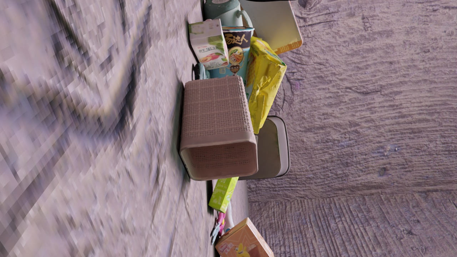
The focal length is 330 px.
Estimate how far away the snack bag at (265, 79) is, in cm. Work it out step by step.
Edge pixels: (267, 43), (255, 134)
True span ≈ 20.6 cm
Span in pixels = √((267 - 255)² + (134 - 43)²) = 92 px
Distance = focal length · true span / span in pixels = 330 · 20.6 / 92 = 73.9 cm
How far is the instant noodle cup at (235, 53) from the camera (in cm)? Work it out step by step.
Edge pixels: (232, 26), (224, 77)
True span ≈ 10.6 cm
Span in pixels = √((232 - 224)² + (77 - 26)²) = 52 px
Distance = focal length · true span / span in pixels = 330 · 10.6 / 52 = 67.3 cm
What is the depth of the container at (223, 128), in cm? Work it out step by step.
Edge pixels: (217, 78), (217, 179)
True span ≈ 13.3 cm
Span in pixels = 179 - 78 = 101 px
Distance = focal length · true span / span in pixels = 330 · 13.3 / 101 = 43.5 cm
